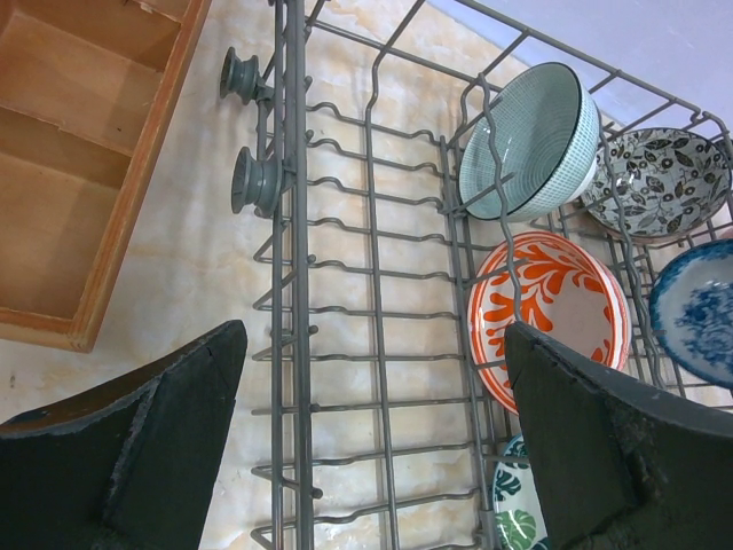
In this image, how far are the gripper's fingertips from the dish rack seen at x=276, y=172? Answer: 92 millimetres
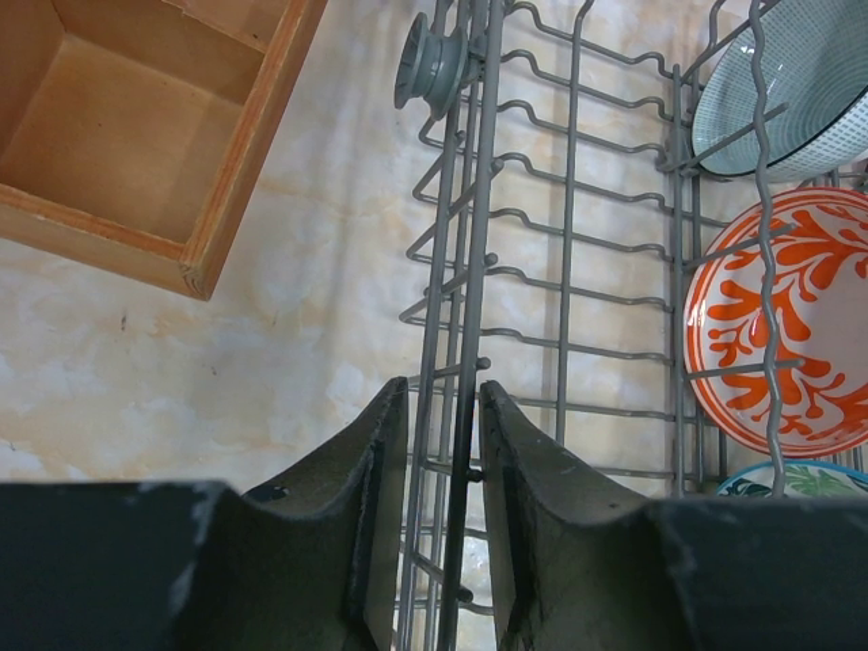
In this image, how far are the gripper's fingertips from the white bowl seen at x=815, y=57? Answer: 277 millimetres
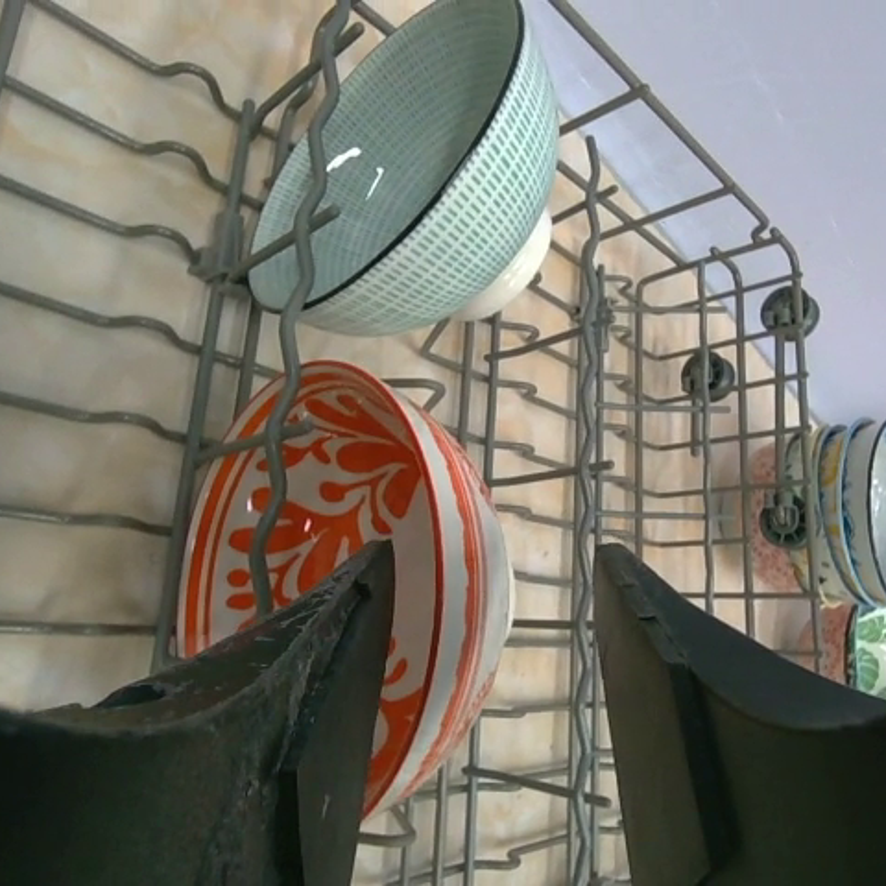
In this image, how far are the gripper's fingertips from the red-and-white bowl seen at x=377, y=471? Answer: 77 millimetres
